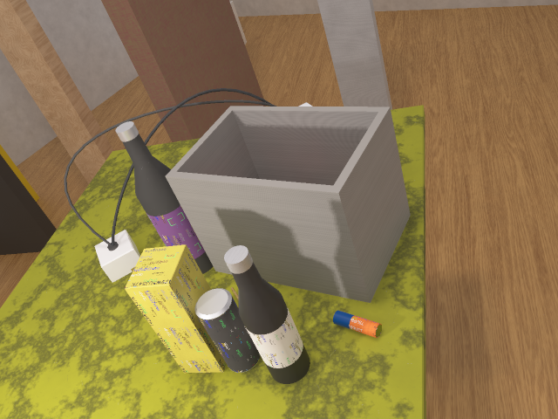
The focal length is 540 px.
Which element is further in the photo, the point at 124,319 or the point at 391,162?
the point at 124,319

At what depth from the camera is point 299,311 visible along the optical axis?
33.25 inches

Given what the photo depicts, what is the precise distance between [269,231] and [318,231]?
8.9cm

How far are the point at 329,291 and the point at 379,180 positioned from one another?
192 millimetres

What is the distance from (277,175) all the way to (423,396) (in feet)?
1.581

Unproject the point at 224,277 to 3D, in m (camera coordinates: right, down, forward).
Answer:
(-0.096, 0.120, 0.955)

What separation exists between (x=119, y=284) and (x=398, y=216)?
1.756 ft

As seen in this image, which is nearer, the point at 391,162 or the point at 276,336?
the point at 276,336

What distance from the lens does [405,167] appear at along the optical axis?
3.409 ft

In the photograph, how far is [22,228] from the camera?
257.6 cm

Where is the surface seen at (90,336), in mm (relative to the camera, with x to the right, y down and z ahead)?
(-329, 221, 941)

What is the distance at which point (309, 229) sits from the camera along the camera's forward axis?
761mm

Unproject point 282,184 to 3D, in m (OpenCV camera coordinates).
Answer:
(0.006, -0.034, 0.731)

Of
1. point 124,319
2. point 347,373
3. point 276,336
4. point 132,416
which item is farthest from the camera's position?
point 124,319

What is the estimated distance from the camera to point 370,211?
780 mm

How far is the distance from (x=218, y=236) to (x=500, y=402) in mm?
1017

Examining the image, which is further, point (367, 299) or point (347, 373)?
point (367, 299)

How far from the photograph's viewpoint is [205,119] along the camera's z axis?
7.344 feet

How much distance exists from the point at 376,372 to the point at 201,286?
0.267 meters

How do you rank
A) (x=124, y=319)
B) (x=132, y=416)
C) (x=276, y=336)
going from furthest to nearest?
(x=124, y=319), (x=132, y=416), (x=276, y=336)

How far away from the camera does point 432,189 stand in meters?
2.177

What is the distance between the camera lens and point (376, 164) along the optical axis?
77.8cm

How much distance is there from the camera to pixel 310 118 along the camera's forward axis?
872 millimetres
